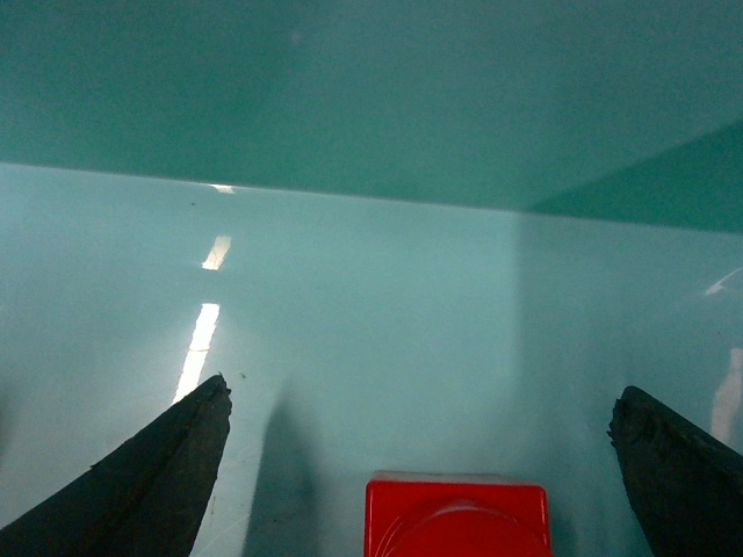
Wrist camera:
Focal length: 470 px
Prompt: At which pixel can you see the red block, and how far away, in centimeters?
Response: (456, 515), 6.9 cm

